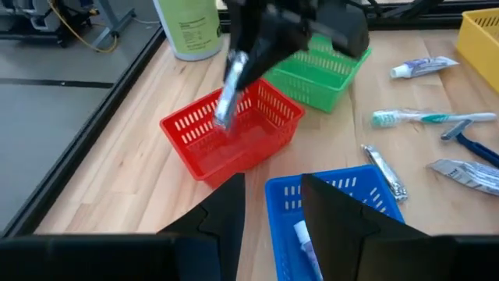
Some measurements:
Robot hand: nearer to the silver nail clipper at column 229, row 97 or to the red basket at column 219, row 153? the silver nail clipper
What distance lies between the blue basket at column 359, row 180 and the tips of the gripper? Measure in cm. 17.9 centimeters
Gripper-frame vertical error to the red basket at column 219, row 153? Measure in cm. 7.6 centimeters down
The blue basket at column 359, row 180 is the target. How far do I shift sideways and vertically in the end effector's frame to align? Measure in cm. 10.0 centimeters to the right, then 6.8 centimeters down
